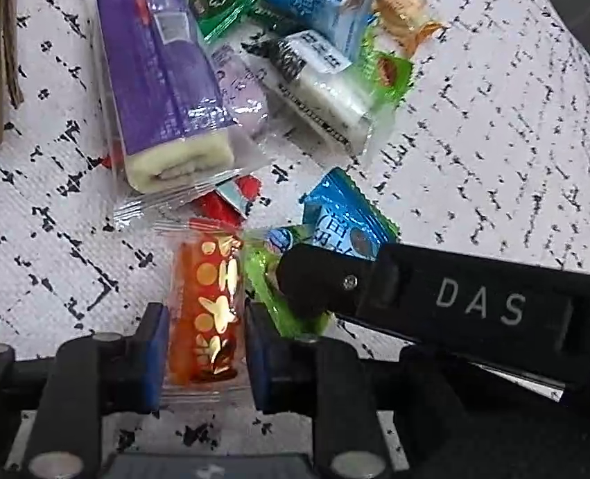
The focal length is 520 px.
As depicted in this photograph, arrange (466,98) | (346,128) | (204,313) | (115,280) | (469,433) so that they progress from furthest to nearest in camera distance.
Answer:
(466,98)
(346,128)
(115,280)
(204,313)
(469,433)

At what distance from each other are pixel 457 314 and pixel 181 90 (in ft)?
0.471

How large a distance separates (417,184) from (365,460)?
9.23 inches

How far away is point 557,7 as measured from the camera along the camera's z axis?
88.0cm

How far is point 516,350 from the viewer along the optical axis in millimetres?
81

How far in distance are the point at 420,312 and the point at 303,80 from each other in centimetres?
16.5

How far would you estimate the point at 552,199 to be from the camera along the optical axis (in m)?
0.358

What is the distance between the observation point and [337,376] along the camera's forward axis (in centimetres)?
9.1

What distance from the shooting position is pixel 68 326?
17.5cm

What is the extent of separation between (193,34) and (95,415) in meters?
0.178

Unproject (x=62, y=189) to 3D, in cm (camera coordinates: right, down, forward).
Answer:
(-9.4, -1.9, 19.3)

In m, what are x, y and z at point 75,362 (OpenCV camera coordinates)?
(-0.040, 0.024, 0.088)

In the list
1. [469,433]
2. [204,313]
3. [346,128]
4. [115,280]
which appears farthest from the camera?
[346,128]

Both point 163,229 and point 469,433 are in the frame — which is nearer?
point 469,433

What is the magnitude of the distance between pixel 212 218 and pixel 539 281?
15.6cm

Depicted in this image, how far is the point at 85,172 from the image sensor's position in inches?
7.92

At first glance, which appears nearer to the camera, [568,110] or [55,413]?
[55,413]

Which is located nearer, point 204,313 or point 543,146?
point 204,313

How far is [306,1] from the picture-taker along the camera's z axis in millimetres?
250

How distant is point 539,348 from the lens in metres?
0.077

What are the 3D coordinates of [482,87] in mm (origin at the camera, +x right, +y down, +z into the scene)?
(143, -109, 357)

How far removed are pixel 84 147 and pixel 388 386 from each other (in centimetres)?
16.6

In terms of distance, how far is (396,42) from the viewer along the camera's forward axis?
1.093 feet
